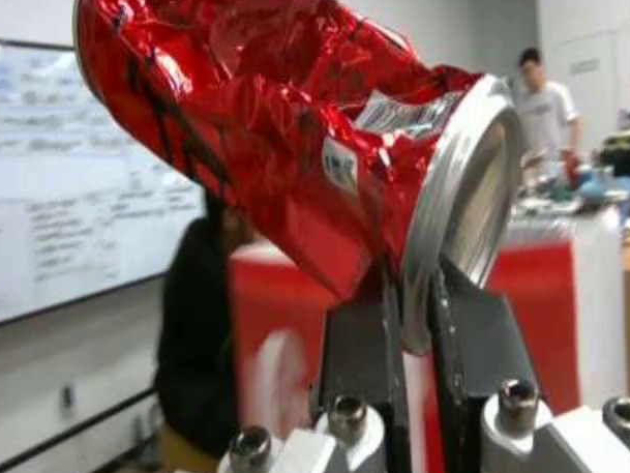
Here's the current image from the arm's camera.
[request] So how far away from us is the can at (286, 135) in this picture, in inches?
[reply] ~5.9 inches
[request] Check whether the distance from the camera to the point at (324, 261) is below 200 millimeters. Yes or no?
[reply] Yes
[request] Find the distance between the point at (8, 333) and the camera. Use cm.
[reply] ~245.7 centimeters
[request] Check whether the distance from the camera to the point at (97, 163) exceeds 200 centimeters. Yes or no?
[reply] Yes
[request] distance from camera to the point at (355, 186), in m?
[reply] ~0.137 meters
